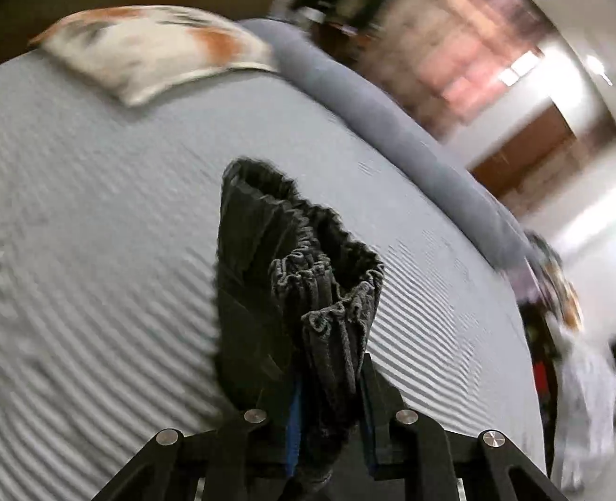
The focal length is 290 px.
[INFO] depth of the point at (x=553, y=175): 2621mm
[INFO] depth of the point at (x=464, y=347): 539mm
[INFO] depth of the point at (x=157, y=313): 243mm
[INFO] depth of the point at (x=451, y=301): 620mm
